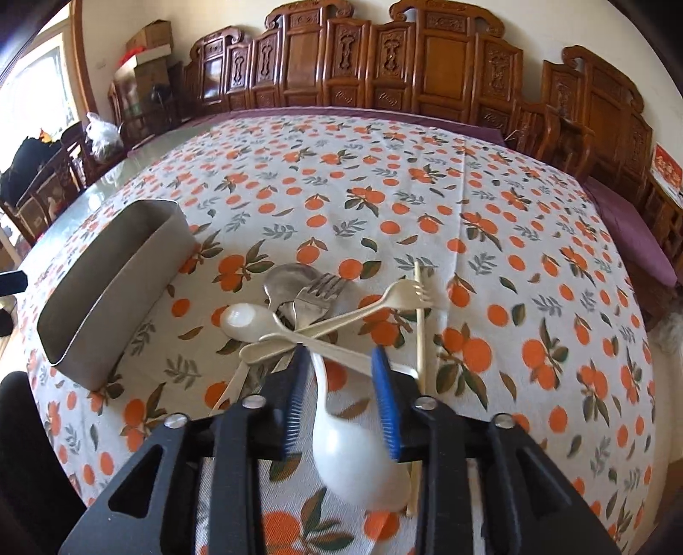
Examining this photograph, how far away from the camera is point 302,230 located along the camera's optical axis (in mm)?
260

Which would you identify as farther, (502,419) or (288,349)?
(288,349)

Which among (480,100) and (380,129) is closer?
(380,129)

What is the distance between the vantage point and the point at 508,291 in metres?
0.202

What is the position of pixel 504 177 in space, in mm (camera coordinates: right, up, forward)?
(268, 180, 341)

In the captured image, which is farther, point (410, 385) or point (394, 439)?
point (410, 385)

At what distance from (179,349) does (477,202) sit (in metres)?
0.361

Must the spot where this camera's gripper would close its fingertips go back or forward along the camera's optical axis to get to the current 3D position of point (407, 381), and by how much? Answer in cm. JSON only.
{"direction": "back", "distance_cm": 3.5}

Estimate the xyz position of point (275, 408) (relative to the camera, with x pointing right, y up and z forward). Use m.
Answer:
(-0.021, -0.039, 0.078)

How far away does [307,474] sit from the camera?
0.411ft

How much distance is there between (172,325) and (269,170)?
0.268m

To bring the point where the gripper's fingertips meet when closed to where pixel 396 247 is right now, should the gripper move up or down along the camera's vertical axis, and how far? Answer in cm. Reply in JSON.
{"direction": "up", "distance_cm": 7.4}

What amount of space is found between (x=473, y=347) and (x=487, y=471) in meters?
0.131

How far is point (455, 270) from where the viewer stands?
21.9cm

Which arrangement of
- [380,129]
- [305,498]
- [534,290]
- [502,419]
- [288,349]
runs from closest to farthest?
[502,419], [305,498], [288,349], [534,290], [380,129]

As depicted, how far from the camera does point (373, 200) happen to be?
0.954 ft

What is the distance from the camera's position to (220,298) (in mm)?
210

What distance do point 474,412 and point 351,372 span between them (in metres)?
0.087

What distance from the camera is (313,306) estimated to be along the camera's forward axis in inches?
7.24

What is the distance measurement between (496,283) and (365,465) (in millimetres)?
191

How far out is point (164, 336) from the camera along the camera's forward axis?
7.35 inches

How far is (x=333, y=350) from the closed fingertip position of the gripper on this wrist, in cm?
3.5

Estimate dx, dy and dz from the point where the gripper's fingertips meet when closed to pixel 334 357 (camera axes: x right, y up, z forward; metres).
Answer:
(-0.004, -0.007, 0.031)

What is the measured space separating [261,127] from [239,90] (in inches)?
43.66

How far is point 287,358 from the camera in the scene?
0.556ft

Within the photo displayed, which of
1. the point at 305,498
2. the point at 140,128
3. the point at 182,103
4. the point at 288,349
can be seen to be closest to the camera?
the point at 305,498

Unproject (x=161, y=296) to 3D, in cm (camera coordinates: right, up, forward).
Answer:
(-17.4, -0.9, 21.4)
